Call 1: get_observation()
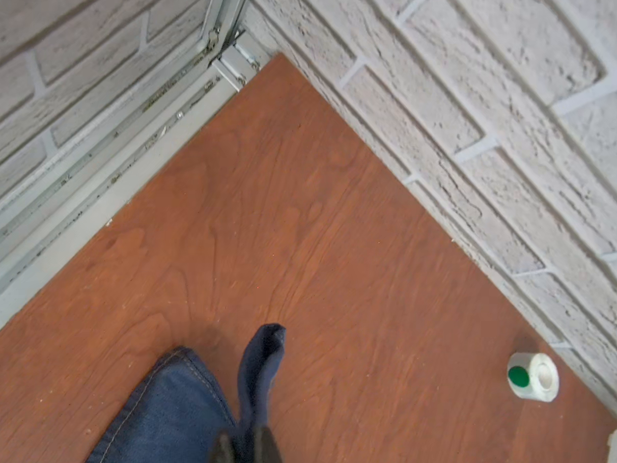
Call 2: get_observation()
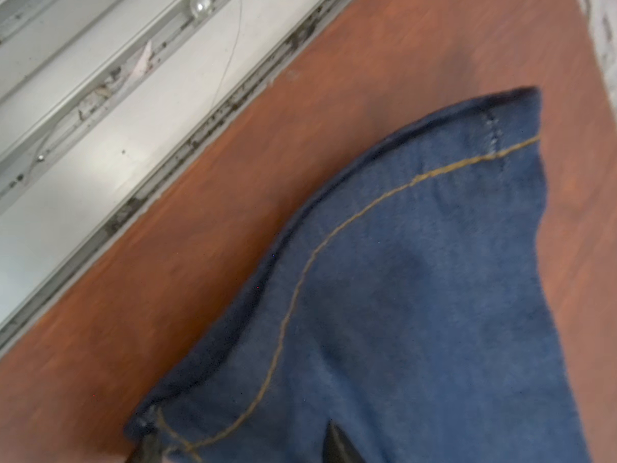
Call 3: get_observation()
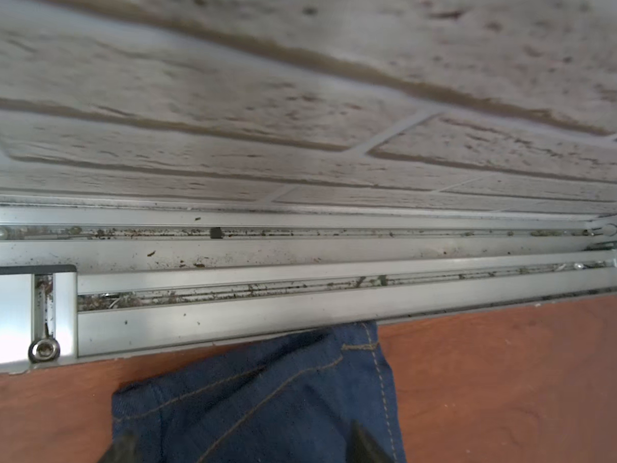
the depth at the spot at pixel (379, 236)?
Around 32.0 centimetres
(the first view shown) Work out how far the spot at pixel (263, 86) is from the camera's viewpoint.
Around 40.6 centimetres
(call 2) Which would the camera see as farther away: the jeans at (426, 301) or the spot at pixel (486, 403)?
The spot at pixel (486, 403)
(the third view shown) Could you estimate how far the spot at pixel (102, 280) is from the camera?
Around 16.5 centimetres
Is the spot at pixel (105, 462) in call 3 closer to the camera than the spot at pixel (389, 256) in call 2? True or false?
True
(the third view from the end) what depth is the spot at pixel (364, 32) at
Around 37.8 centimetres
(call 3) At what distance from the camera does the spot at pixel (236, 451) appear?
Around 15.0 centimetres
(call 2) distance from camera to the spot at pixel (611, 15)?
Around 19.5 centimetres
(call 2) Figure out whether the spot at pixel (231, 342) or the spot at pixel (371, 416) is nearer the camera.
The spot at pixel (231, 342)
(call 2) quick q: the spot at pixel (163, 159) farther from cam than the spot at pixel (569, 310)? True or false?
False
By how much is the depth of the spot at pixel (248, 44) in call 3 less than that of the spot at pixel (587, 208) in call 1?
31.8 centimetres
